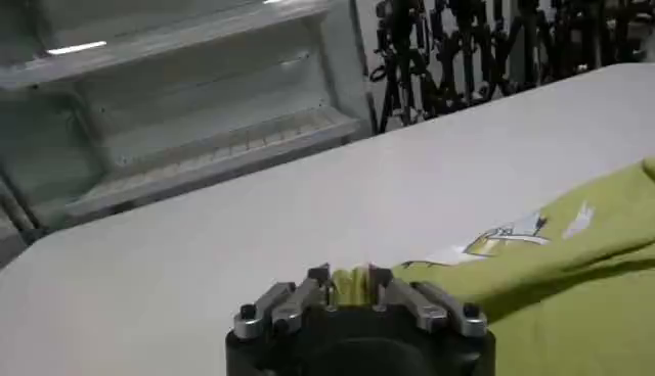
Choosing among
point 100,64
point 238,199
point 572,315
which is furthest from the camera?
point 100,64

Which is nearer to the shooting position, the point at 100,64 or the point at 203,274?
the point at 203,274

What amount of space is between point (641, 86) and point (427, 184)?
0.45 meters

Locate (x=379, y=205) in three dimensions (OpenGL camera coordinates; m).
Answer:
(0.059, -0.016, -0.396)

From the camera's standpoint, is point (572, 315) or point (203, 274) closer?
point (572, 315)

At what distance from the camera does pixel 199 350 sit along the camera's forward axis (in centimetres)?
25.4

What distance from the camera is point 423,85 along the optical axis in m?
1.09

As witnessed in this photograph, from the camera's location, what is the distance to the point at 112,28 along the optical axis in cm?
118.0

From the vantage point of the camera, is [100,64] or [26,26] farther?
[26,26]

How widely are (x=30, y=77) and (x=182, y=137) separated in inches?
20.11

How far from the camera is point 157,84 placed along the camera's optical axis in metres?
1.24

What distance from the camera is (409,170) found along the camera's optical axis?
0.47 meters

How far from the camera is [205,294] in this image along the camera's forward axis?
0.32 meters

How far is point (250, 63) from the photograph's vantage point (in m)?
1.29

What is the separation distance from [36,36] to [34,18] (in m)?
0.06

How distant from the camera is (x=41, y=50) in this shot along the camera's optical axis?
111.8 cm

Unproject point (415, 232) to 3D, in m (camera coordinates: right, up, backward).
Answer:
(0.084, -0.039, -0.327)

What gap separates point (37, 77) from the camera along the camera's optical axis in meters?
0.86

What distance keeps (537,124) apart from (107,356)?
602 millimetres

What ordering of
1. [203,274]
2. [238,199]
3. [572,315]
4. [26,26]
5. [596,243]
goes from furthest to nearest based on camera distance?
[26,26] → [238,199] → [203,274] → [596,243] → [572,315]

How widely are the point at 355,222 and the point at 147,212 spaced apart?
1.277ft

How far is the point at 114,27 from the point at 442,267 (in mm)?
1402

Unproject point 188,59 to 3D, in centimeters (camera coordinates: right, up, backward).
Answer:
(-51.4, 48.9, -123.6)
